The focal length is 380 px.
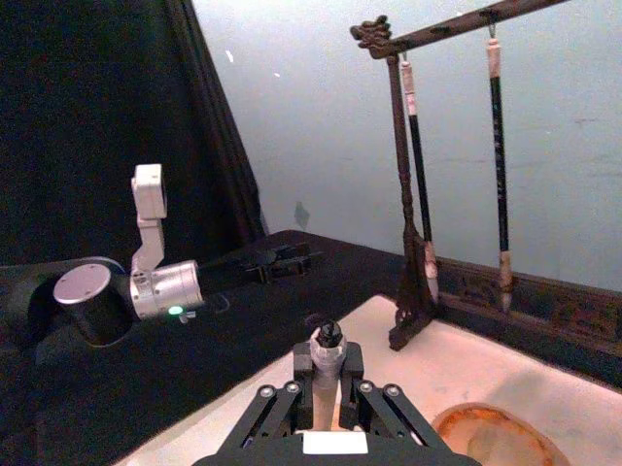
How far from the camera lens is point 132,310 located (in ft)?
1.40

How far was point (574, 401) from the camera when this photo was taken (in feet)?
1.13

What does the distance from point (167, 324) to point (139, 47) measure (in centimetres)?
67.2

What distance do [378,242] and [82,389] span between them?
1.809 ft

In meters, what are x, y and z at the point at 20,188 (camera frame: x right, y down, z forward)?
(-0.609, -0.094, 0.802)

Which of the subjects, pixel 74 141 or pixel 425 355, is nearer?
pixel 425 355

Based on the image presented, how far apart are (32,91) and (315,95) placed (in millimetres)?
595

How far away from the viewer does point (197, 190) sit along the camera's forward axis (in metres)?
1.03

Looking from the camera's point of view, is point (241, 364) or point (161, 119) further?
point (161, 119)

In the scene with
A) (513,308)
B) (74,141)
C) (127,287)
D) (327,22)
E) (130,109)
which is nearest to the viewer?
(513,308)

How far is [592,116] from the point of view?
0.40 m

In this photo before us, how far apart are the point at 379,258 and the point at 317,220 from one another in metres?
0.23

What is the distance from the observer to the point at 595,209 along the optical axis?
17.10 inches

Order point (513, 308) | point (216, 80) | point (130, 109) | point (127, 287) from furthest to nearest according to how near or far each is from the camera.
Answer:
point (216, 80)
point (130, 109)
point (127, 287)
point (513, 308)

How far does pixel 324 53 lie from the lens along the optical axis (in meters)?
0.68

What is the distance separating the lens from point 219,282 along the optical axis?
0.45m

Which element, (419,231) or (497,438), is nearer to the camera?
(497,438)

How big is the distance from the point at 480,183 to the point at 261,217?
2.315 feet

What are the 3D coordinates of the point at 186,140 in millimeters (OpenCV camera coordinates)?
(-321, -244, 998)

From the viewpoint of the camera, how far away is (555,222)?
475mm

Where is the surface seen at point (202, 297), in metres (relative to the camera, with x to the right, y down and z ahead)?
(-0.124, 0.075, 0.446)

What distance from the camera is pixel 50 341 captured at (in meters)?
0.72

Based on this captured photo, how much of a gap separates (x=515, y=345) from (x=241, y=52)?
81.4 centimetres
